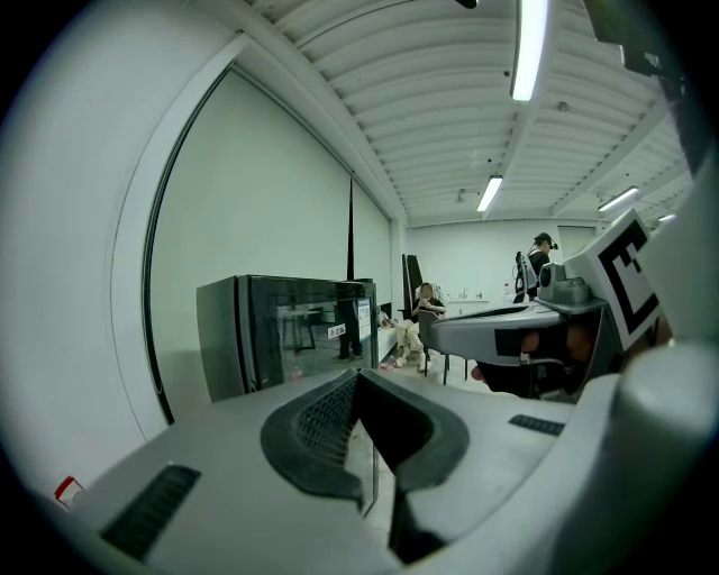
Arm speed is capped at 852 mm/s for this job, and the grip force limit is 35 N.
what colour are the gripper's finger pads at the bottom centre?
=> The finger pads are black.
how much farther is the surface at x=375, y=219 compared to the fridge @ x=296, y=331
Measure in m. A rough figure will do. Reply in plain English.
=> The front-to-back separation from the fridge @ x=296, y=331 back to the surface at x=375, y=219 is 2.6 m.
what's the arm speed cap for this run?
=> 852 mm/s
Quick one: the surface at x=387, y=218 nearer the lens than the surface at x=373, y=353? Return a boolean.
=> False
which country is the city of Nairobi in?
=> Nairobi is in Kenya.
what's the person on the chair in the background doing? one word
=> Sitting
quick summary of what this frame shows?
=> A fisheye wrist view of a gripper in a white room, with a dark glass-fronted cabinet ahead, a person sitting on a chair and another standing in the background, and strip lights on the ceiling.
